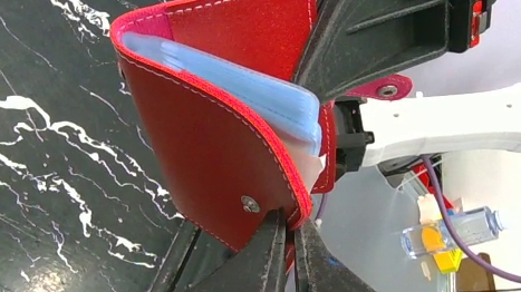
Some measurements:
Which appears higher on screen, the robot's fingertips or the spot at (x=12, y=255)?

the robot's fingertips

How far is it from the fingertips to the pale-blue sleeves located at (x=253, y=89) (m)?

0.047 m

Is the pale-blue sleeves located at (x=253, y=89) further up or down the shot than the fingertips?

up

